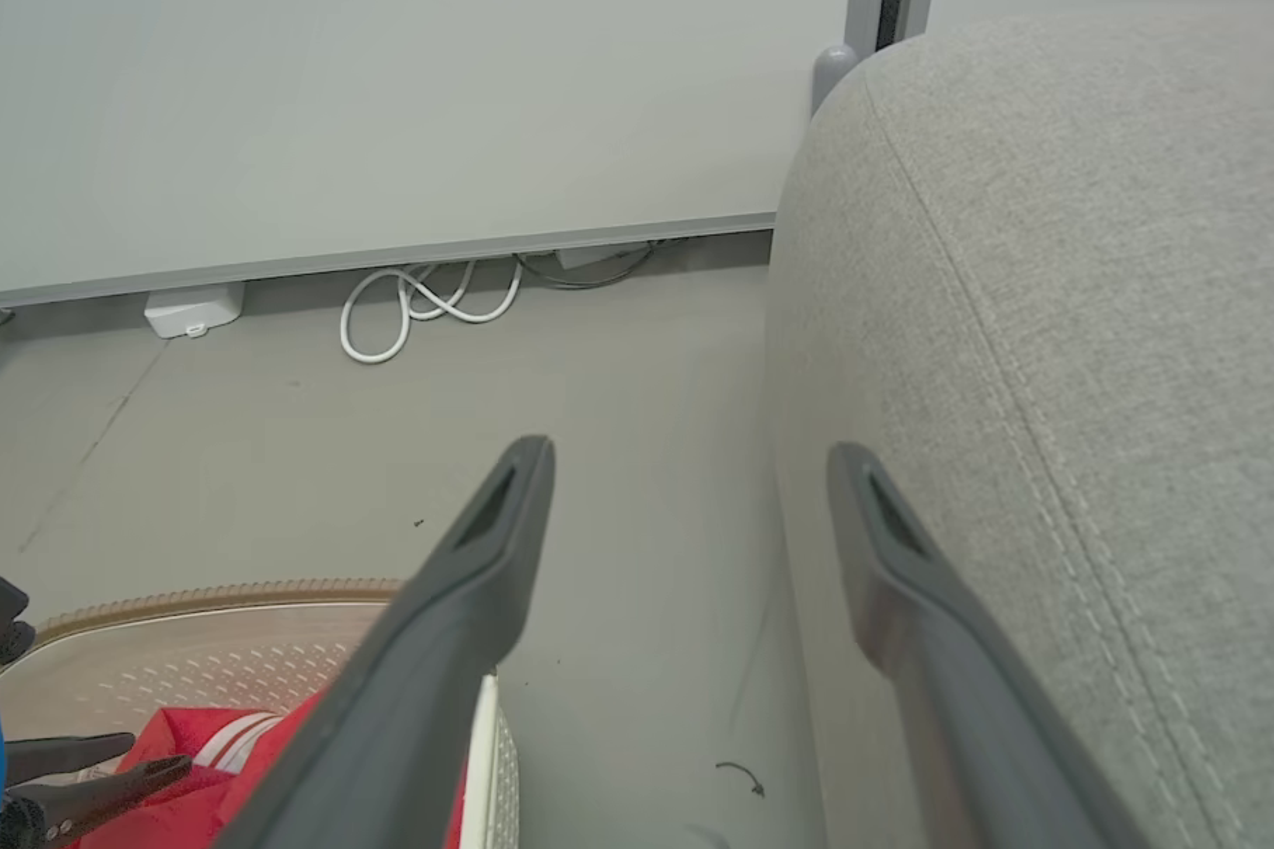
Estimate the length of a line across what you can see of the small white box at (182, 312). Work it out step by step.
True size ≈ 9.8 cm
Edges: (147, 317), (241, 306)
Size in the image = √((241 − 147)² + (317 − 306)²) = 95 px
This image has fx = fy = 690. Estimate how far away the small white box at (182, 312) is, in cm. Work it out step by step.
Distance from the camera = focal length × true size ÷ size in the image = 690 × 9.8 ÷ 95 = 71.2 cm
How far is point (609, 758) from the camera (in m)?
0.44
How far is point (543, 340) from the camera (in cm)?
72.1
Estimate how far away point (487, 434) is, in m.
0.63
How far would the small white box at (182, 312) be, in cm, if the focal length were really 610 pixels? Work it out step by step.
Distance from the camera = focal length × true size ÷ size in the image = 610 × 9.8 ÷ 95 = 62.9 cm
